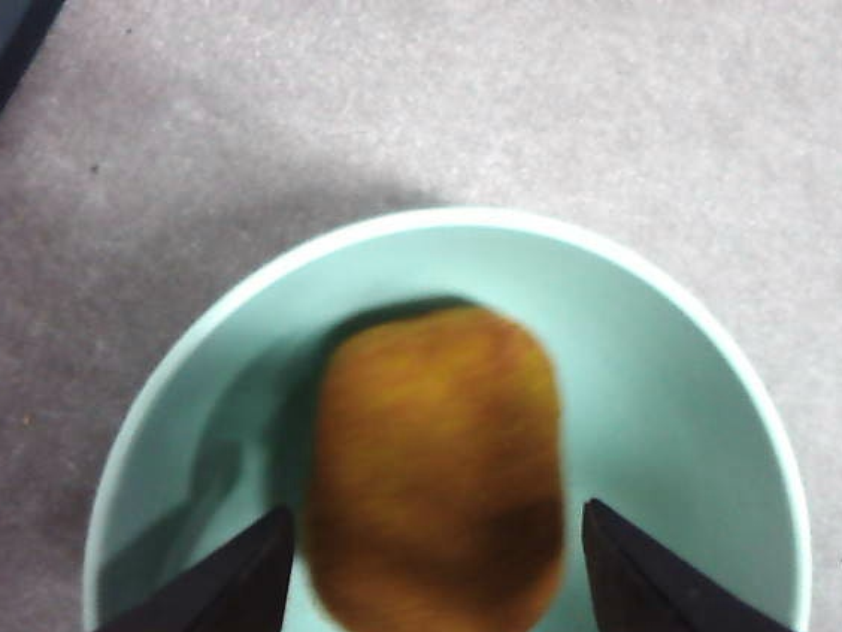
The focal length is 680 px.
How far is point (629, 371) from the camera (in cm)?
14.1
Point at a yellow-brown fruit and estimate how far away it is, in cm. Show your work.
Location: (433, 447)
Opposite edges: (309, 484), (562, 484)
Span in pixels = 562 - 309 = 253 px
Physical span ≈ 4.8 cm
Distance = focal length * physical span / span in pixels = 680 * 4.8 / 253 = 12.9 cm
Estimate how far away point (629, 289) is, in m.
0.124
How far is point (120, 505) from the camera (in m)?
0.109
